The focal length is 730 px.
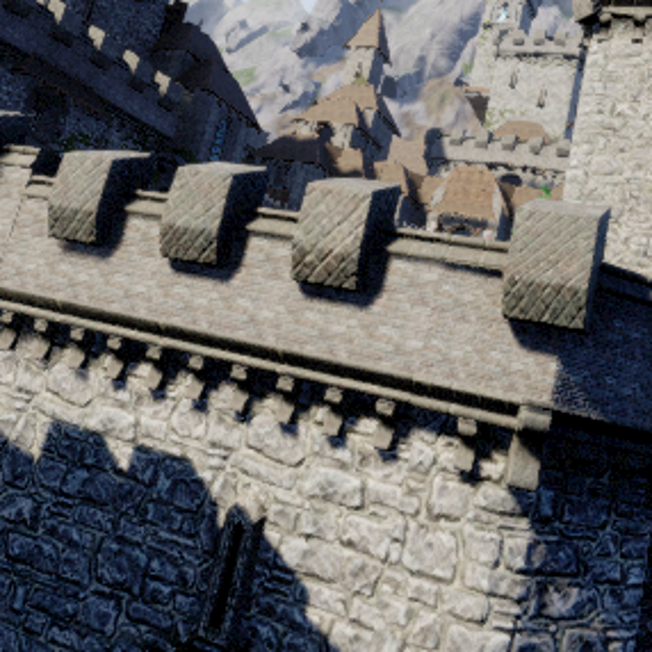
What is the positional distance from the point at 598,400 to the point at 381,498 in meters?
4.07

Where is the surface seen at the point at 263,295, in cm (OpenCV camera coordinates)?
(-111, -65, 1416)

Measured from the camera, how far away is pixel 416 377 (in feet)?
41.2

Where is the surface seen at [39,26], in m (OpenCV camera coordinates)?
(-15.04, -16.10, 39.25)

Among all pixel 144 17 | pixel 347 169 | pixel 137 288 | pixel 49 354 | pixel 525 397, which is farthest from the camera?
pixel 347 169

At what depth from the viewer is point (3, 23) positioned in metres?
37.5

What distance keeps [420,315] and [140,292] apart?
6.00 m

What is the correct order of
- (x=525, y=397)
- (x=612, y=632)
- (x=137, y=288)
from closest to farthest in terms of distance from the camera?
(x=525, y=397)
(x=612, y=632)
(x=137, y=288)

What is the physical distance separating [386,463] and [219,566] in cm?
356

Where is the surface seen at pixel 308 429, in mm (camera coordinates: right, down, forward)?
(-221, 1802, 13927)

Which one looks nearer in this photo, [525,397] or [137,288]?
[525,397]

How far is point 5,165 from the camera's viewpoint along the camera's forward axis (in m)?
17.6

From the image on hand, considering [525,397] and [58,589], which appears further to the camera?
[58,589]

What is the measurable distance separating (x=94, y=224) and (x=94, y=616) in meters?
7.45

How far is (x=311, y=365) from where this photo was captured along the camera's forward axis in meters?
13.6

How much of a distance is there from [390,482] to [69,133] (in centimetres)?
3662

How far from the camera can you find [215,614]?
1414 cm

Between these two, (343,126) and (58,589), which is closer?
(58,589)

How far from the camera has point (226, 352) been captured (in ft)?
47.5

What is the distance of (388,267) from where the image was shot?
1310 centimetres

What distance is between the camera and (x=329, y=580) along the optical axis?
13376 millimetres

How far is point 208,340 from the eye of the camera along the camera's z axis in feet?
47.9

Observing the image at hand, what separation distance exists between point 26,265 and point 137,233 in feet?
9.44
